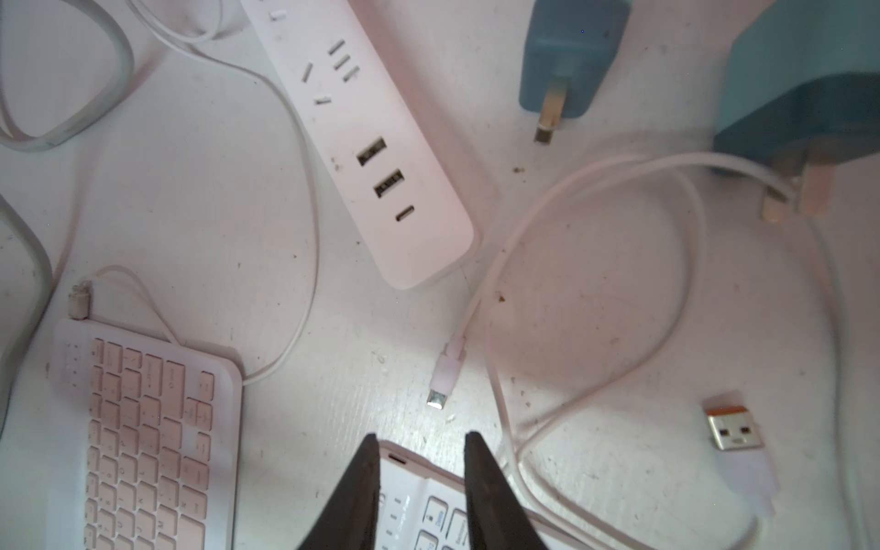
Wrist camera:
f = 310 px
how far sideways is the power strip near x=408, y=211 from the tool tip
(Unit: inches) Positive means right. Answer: -0.3
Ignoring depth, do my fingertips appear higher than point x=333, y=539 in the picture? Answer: yes
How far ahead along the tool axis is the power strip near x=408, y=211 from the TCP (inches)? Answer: 2.2
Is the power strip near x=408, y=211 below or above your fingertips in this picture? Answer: above
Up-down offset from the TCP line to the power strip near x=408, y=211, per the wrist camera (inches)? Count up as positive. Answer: +2.2
